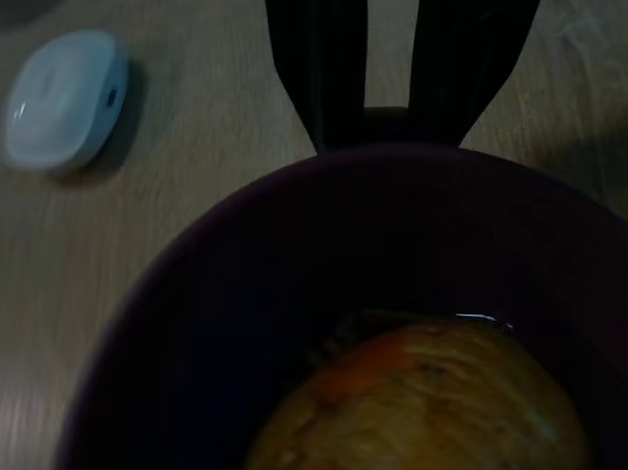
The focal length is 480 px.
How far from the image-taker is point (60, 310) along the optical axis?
0.608 feet

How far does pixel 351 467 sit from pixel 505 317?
0.150 ft

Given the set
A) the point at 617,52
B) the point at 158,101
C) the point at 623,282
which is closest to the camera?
the point at 623,282

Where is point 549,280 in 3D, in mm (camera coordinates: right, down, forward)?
(44, 9, 86)

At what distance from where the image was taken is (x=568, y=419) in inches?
3.36

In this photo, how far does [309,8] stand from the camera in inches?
2.54

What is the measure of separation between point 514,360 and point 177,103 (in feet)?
0.55

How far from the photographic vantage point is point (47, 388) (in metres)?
0.18

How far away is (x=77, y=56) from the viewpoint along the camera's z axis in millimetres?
199

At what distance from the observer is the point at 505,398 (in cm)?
8.3

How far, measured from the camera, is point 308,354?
0.378 ft

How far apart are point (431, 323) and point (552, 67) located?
4.58 inches

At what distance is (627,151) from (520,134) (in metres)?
0.03

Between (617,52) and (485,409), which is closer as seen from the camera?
(485,409)

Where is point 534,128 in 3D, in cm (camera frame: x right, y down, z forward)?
(7.5, -3.6, 15.6)

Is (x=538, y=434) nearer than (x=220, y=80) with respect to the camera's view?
Yes

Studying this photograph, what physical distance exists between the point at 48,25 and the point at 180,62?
0.10m

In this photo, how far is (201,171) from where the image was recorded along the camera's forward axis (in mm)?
185

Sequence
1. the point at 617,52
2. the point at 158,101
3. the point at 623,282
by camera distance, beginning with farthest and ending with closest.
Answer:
the point at 158,101 → the point at 617,52 → the point at 623,282

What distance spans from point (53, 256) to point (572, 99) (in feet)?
0.67

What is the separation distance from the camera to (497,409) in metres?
0.08

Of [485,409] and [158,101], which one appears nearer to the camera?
[485,409]

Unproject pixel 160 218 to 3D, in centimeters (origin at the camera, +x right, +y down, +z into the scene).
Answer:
(-5.8, -0.6, 18.3)
